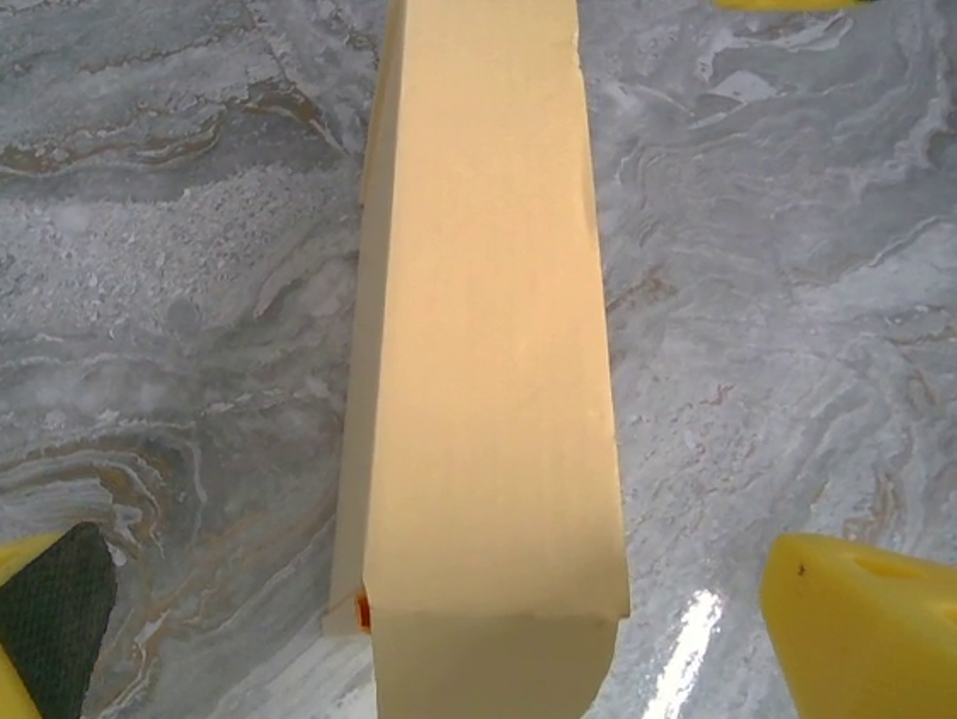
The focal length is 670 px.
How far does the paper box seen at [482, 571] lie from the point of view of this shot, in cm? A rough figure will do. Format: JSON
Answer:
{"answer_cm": 10}
